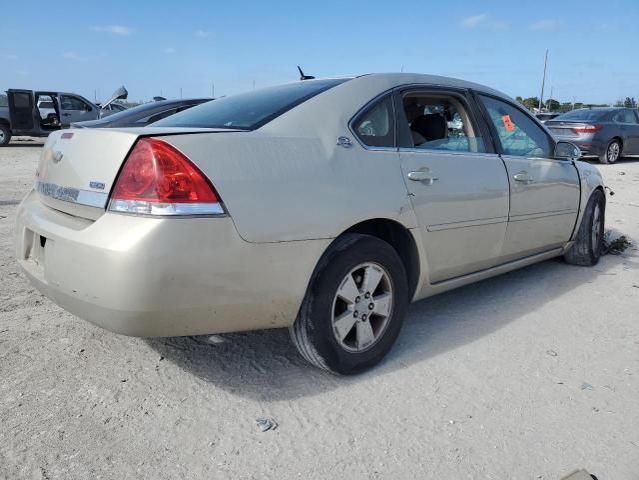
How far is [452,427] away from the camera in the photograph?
2.32 meters

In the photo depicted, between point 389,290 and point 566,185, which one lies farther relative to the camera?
point 566,185

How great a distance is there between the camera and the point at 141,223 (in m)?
2.07

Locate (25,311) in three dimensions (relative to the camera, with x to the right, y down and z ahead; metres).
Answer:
(-1.83, 0.44, 3.35)

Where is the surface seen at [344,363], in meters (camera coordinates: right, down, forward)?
(0.12, 0.60, 2.64)

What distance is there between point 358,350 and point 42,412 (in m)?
1.46

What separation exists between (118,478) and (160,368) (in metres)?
0.84

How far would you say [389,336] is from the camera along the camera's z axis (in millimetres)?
2867

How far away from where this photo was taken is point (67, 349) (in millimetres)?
2891

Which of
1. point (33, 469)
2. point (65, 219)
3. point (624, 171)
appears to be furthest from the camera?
point (624, 171)

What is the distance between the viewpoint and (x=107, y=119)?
7902 mm

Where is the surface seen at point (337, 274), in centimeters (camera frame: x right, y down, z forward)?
(9, 16, 253)

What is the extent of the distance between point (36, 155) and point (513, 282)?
13.3 metres

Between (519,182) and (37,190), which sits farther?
(519,182)

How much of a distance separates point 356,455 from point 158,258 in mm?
1086

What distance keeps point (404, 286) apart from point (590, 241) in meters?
2.65

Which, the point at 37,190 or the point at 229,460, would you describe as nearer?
the point at 229,460

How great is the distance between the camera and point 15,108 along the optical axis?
16.1 meters

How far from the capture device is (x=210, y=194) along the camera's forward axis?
83.7 inches

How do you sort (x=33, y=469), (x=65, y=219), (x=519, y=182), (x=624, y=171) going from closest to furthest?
1. (x=33, y=469)
2. (x=65, y=219)
3. (x=519, y=182)
4. (x=624, y=171)

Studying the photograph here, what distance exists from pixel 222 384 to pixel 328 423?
605mm

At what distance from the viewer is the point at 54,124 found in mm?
16891

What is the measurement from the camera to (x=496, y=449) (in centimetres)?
218
